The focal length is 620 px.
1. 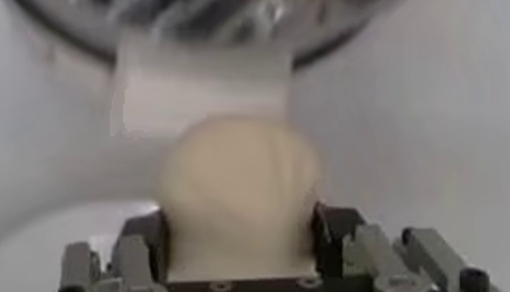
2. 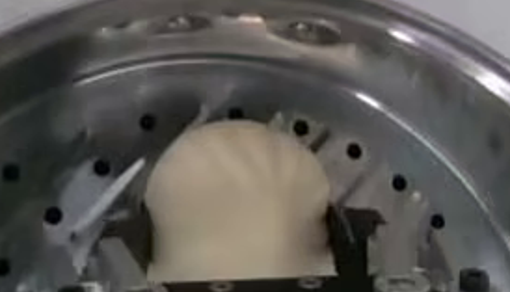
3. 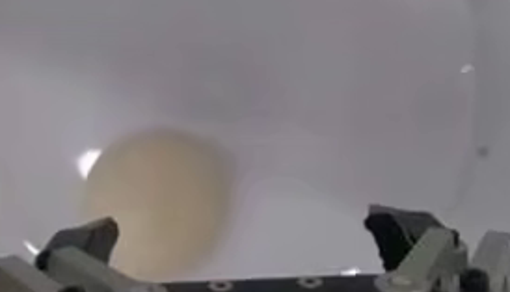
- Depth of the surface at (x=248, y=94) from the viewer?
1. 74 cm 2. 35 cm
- 2. 35 cm
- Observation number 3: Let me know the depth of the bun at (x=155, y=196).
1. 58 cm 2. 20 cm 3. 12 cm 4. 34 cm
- 4. 34 cm
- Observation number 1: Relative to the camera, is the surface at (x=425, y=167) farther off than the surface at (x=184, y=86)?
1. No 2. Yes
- 2. Yes
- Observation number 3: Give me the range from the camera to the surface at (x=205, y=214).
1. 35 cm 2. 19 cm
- 1. 35 cm
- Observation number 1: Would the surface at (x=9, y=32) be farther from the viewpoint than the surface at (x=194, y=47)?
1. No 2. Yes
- 2. Yes
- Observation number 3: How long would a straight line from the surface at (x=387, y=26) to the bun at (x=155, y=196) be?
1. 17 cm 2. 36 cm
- 1. 17 cm
